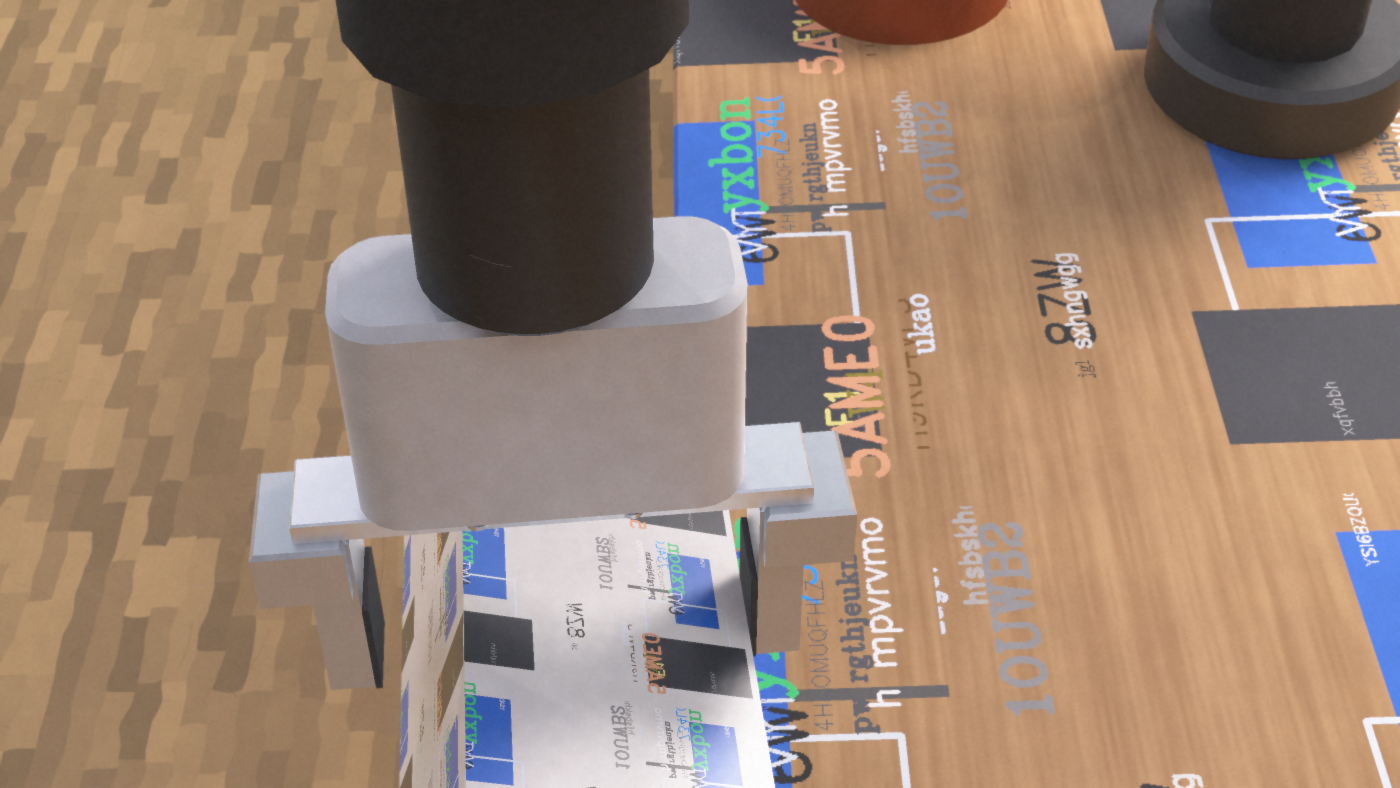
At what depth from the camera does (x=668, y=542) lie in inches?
18.05

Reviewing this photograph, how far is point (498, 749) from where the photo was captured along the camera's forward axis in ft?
1.290

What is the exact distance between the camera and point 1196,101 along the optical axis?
2.496 ft

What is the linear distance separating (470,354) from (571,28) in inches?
3.31

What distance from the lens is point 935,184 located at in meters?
0.760

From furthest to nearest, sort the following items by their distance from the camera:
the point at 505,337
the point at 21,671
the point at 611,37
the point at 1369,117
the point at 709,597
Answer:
1. the point at 21,671
2. the point at 1369,117
3. the point at 709,597
4. the point at 505,337
5. the point at 611,37

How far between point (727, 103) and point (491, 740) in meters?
0.460

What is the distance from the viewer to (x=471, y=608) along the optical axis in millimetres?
421

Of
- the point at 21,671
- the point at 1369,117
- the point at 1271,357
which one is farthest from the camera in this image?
the point at 21,671

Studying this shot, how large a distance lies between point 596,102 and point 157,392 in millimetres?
1361

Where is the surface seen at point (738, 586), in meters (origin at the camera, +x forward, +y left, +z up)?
(0.455, -0.010, -0.048)

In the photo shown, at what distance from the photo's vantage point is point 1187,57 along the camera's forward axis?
0.758 m

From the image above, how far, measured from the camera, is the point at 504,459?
0.386m

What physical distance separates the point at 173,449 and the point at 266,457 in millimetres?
82

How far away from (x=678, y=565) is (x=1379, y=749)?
0.821 feet

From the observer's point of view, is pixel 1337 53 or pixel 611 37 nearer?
pixel 611 37

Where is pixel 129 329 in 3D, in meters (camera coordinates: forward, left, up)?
(1.665, 0.518, 0.059)

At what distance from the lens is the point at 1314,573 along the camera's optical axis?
0.612 m

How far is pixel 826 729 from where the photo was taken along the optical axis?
1.889 feet

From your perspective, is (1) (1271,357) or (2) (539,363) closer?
(2) (539,363)

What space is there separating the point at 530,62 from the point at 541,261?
48 millimetres

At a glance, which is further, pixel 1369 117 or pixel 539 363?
pixel 1369 117

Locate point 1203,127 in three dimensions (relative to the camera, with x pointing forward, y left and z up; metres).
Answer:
(0.765, -0.210, 0.111)
